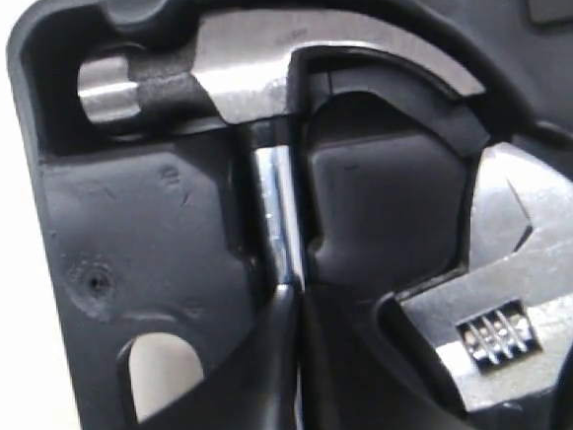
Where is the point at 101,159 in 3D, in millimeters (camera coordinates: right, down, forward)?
(-45, -13, 118)

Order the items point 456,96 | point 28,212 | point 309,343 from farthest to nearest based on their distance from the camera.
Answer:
point 28,212 > point 456,96 > point 309,343

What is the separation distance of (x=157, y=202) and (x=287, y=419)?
0.224 feet

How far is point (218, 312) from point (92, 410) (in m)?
0.044

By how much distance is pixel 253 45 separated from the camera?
0.363ft

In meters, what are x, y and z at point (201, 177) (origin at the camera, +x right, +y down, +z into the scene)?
(-0.020, -0.009, 0.114)

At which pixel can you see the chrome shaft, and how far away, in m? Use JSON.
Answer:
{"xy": [274, 200], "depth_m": 0.118}

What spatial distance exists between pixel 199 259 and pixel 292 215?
0.081 feet

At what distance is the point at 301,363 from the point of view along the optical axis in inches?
3.92

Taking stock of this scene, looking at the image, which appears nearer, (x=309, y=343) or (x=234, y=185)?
(x=309, y=343)

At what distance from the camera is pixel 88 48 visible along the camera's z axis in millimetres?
127

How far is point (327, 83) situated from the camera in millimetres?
128

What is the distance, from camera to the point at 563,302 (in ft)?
0.358

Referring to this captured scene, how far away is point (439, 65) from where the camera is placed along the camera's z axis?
108 millimetres

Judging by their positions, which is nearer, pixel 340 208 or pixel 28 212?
pixel 340 208

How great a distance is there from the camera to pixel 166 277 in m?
0.119

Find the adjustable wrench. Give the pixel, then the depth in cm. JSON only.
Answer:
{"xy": [511, 279], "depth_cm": 11.0}

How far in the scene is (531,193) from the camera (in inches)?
4.21

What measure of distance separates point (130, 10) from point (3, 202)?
76 mm
